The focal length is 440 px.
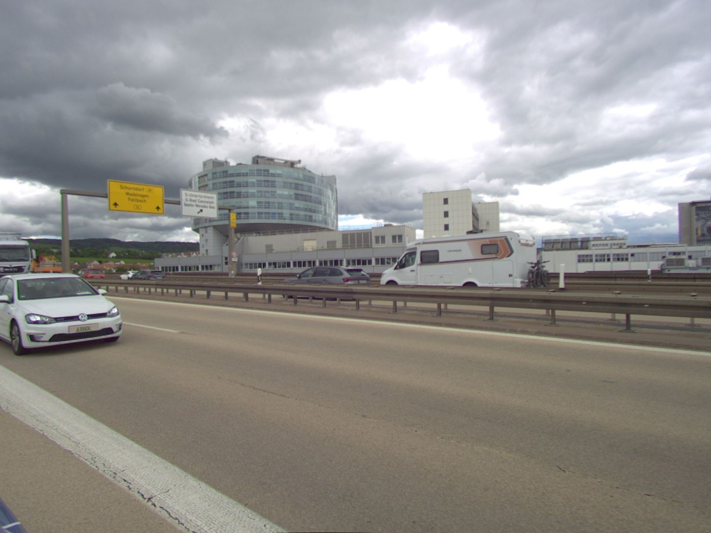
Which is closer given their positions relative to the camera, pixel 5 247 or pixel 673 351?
pixel 673 351

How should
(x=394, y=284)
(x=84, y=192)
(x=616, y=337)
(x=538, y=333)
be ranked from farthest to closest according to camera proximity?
(x=84, y=192), (x=394, y=284), (x=538, y=333), (x=616, y=337)

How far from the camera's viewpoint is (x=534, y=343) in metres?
7.70

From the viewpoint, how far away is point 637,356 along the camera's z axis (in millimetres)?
6554

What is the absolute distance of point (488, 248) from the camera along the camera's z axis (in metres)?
17.8

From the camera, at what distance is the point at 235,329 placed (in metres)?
9.82

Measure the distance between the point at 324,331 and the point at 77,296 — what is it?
5479 mm

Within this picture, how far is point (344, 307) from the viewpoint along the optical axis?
44.1 ft

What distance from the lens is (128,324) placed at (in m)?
11.1

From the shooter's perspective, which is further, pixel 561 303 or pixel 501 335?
pixel 561 303

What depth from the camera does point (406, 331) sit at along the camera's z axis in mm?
9200

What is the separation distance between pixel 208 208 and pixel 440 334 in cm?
3605

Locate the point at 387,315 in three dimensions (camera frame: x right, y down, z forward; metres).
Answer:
(0.80, 1.21, 11.32)

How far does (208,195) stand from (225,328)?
33385mm

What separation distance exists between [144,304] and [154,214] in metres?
22.7

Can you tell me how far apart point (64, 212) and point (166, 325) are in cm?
2717

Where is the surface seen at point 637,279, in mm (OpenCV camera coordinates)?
(13332, 593, 21955)

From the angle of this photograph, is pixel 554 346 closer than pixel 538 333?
Yes

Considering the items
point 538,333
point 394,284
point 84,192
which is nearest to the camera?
point 538,333

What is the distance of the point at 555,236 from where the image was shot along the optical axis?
16.3 metres

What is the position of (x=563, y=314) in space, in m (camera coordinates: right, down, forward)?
(4.97, 1.11, 10.98)

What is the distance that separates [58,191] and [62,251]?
4362 millimetres

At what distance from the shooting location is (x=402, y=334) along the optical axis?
881 cm
